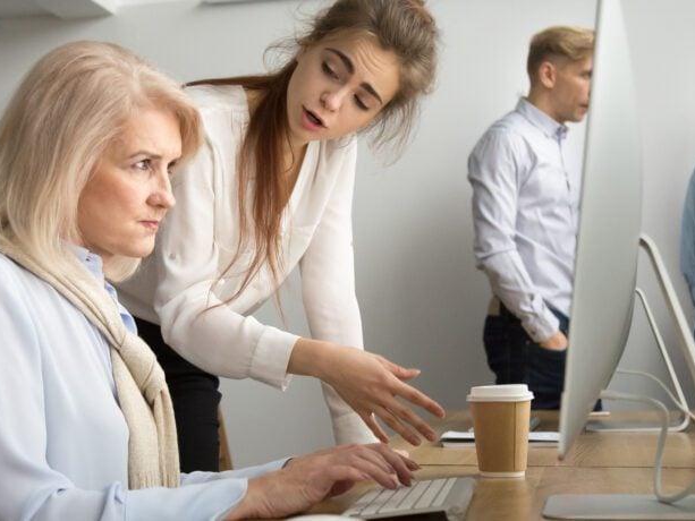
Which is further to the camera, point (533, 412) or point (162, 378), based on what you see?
point (533, 412)

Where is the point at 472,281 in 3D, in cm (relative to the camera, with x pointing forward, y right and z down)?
(418, 45, 8)

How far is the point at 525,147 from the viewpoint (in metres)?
3.57

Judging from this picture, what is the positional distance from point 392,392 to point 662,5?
3.01 metres

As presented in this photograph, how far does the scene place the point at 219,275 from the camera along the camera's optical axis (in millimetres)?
1889

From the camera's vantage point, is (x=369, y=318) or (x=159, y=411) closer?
(x=159, y=411)

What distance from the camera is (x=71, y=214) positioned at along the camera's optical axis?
1.25 metres

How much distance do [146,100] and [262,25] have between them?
3.06 m

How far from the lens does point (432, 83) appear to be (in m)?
2.16

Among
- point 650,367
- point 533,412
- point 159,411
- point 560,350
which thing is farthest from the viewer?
point 650,367

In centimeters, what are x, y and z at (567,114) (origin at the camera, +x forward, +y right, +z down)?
(366, 69, -46)

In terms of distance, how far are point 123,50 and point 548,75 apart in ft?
7.99

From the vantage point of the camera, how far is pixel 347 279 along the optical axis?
2.09 m

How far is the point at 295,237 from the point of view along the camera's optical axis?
2053 mm

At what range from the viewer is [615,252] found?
3.20ft

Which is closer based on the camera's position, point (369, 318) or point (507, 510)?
point (507, 510)

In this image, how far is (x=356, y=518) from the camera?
1.00 meters

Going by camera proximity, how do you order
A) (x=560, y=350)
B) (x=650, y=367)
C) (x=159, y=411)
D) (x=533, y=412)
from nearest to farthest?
(x=159, y=411) → (x=533, y=412) → (x=560, y=350) → (x=650, y=367)

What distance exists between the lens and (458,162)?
165 inches

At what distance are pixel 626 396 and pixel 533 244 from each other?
2264 millimetres

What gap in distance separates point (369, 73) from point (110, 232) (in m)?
0.76

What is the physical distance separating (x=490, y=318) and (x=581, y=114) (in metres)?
0.71

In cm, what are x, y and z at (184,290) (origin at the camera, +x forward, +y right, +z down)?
(173, -25, 5)
